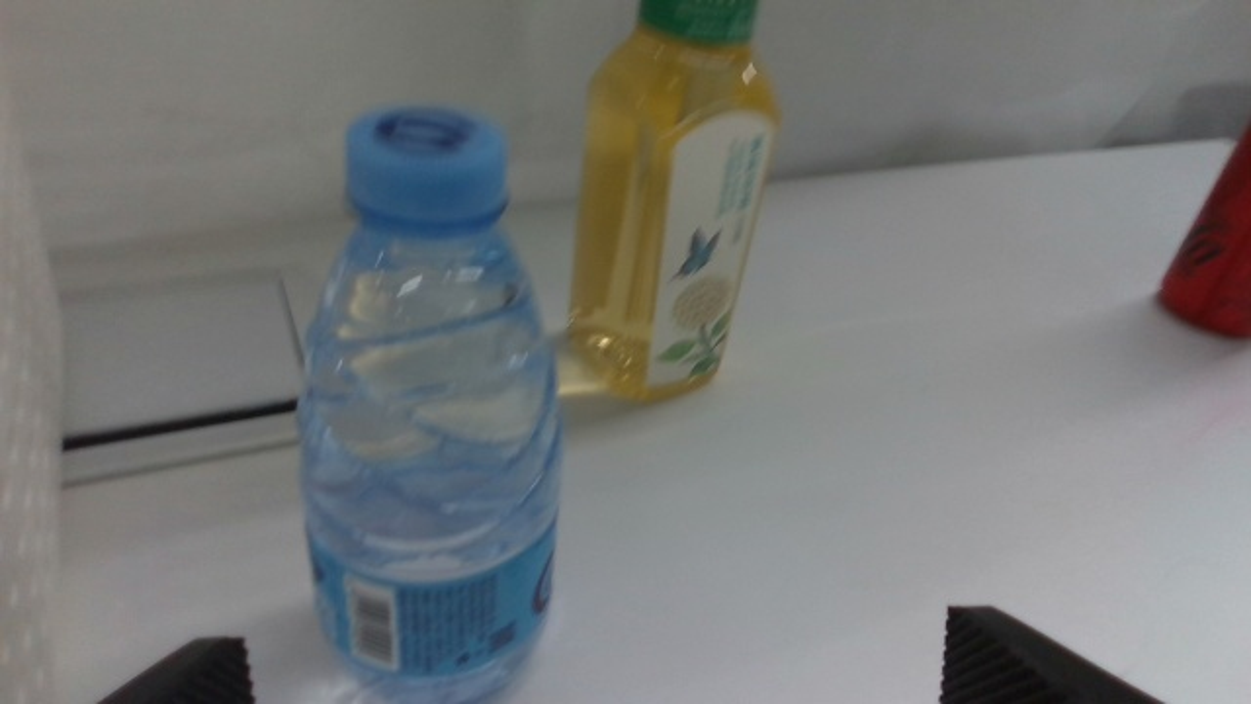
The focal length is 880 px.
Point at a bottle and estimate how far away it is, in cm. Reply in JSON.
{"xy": [475, 573], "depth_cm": 21.5}
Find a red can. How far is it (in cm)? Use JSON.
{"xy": [1205, 290], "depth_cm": 45.4}
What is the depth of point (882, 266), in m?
0.464
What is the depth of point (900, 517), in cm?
32.5
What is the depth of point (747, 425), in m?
0.358
